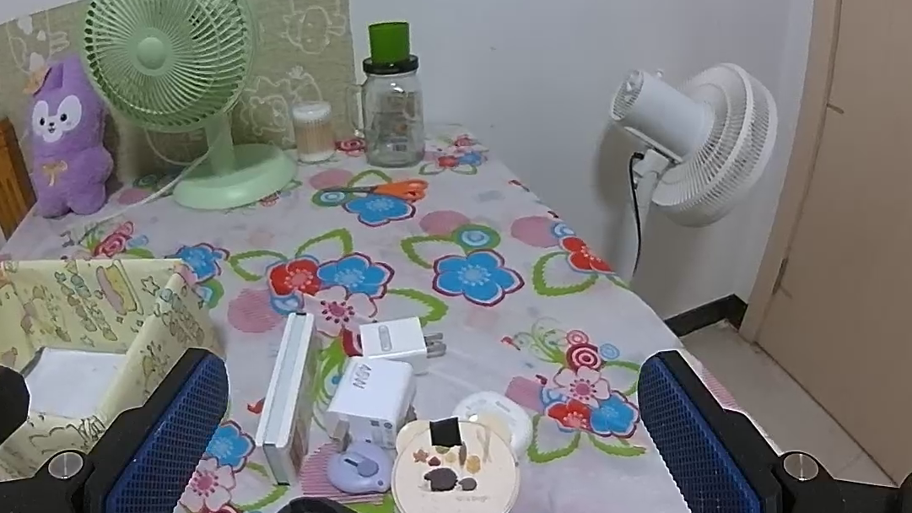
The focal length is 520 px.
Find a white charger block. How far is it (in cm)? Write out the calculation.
Location: (372, 402)
Edge pixels: (336, 391), (411, 408)
Size in the image = sqrt((411 - 336)**2 + (408 - 391)**2) = 77 px
Physical size ~ 4.9 cm
Depth = focal length * physical size / size in the image = 520 * 4.9 / 77 = 33.1 cm
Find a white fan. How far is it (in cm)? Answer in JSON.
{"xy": [709, 136], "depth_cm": 74.3}
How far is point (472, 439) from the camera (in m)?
0.28
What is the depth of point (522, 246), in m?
0.51
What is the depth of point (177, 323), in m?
0.30
